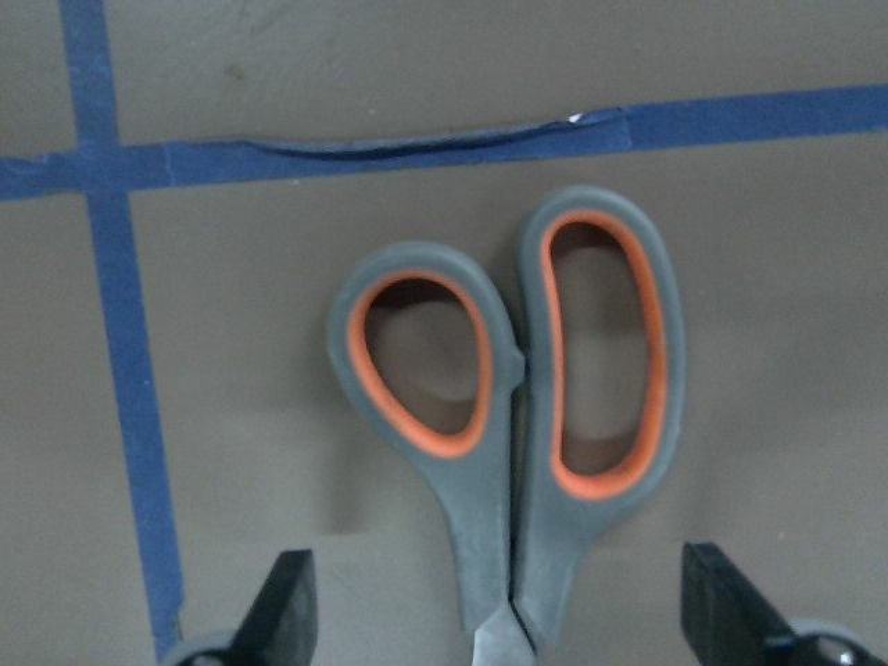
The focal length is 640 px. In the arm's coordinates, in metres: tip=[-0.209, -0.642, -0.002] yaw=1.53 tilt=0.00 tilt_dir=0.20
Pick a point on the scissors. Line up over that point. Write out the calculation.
Scissors: at (493, 514)
Where the gripper would land: (494, 567)
Error right in the picture ≈ -0.001 m
Error up in the picture ≈ 0.018 m
Picture right, in the arm's axes = (cos(yaw), sin(yaw)) = (cos(1.53), sin(1.53)) = (0.041, 0.999)
Picture up, in the arm's axes = (-sin(yaw), cos(yaw)) = (-0.999, 0.041)
Move = error right × picture right + error up × picture up = -0.001 × (0.041, 0.999) + 0.018 × (-0.999, 0.041) = (-0.018, 0.000) m
Goal = tip + move = (-0.209, -0.642) + (-0.018, 0.000) = (-0.227, -0.642) m
Length of the move = √((-0.018)² + 0.000²) = 0.018 m
Lined up before moving (within 0.02 m)? 0.018 < 0.02, so yes
